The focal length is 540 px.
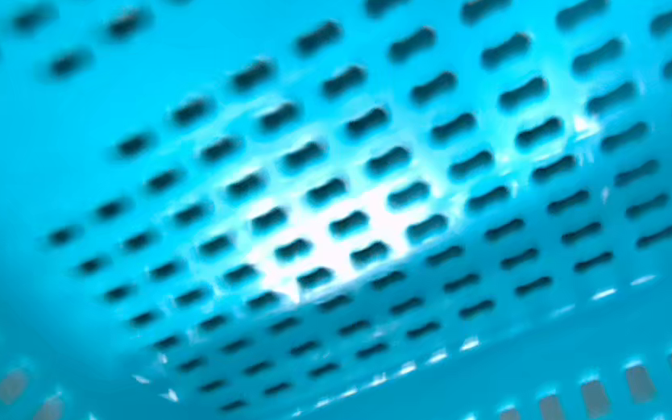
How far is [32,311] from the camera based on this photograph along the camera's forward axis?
169mm

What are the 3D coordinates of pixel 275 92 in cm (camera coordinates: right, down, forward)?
(-1.2, -2.5, 12.8)

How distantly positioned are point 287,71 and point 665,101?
8.7 cm

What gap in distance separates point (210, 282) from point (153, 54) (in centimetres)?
5.9

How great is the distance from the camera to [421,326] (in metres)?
0.16

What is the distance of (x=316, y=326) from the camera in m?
0.16

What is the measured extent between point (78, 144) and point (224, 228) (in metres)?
0.04

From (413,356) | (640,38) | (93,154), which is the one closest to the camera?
(640,38)

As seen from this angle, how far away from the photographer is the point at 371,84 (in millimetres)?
124

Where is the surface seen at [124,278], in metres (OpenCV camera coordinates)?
(-0.057, 0.018, 0.160)

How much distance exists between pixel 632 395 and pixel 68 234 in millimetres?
156

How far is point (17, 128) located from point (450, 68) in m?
0.10

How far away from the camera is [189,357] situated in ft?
0.57

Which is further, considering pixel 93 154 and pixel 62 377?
pixel 62 377

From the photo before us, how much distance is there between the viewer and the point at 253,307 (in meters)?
0.16

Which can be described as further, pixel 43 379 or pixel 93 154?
pixel 43 379

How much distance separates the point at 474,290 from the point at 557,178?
0.04 meters

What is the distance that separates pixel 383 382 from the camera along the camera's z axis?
0.567ft

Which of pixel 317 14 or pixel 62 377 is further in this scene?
pixel 62 377

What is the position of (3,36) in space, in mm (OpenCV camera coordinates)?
(-69, -34, 128)

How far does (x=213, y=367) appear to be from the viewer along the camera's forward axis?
0.577 feet

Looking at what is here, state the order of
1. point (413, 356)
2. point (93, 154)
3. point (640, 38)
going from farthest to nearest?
point (413, 356)
point (93, 154)
point (640, 38)

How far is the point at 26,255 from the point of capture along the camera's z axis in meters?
0.16
